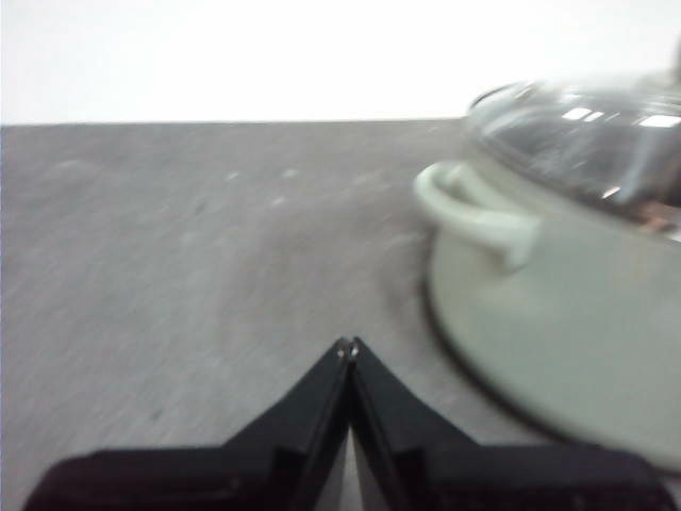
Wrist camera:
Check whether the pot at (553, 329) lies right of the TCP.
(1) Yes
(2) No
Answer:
1
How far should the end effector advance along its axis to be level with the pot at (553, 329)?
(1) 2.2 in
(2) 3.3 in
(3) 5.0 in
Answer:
2
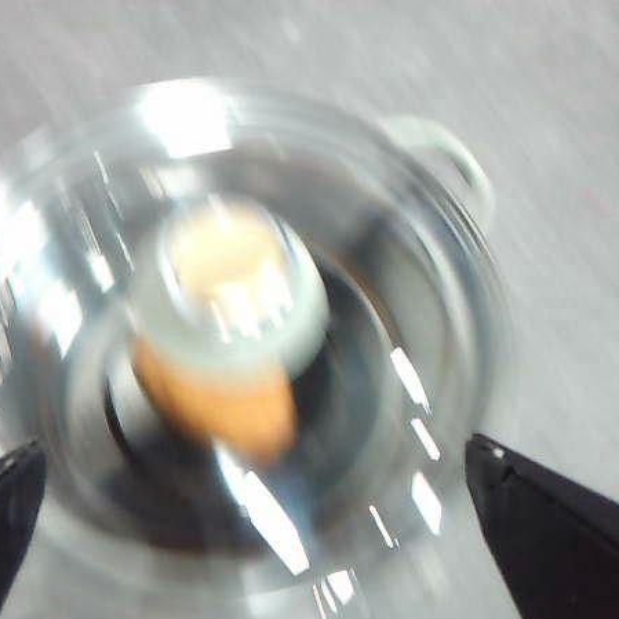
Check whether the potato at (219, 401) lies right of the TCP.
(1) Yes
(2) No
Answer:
2
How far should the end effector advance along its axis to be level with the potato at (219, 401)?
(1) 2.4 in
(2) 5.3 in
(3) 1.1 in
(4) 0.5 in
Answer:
2
